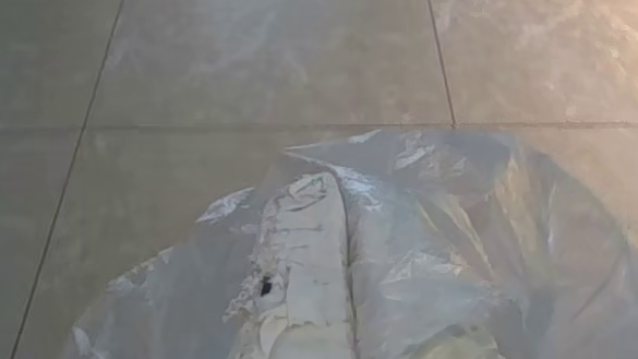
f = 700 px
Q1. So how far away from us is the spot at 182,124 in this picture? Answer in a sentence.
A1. The z-distance from the camera to the spot at 182,124 is 1.16 m.

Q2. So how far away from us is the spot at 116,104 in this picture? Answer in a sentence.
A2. In camera coordinates, the spot at 116,104 has a depth of 1.19 m.

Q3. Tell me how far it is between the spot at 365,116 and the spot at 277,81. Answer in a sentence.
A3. Taking depth into account, the spot at 365,116 and the spot at 277,81 are 0.18 m apart.

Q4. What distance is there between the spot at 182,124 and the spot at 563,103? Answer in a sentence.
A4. The actual distance between the spot at 182,124 and the spot at 563,103 is close to 0.63 m.

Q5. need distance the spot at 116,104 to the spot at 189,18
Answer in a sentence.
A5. The straight-line distance between the spot at 116,104 and the spot at 189,18 is 0.28 m.

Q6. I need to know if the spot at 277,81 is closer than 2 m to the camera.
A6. Yep

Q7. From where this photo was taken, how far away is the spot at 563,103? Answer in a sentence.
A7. The spot at 563,103 sits 1.20 m from the camera.

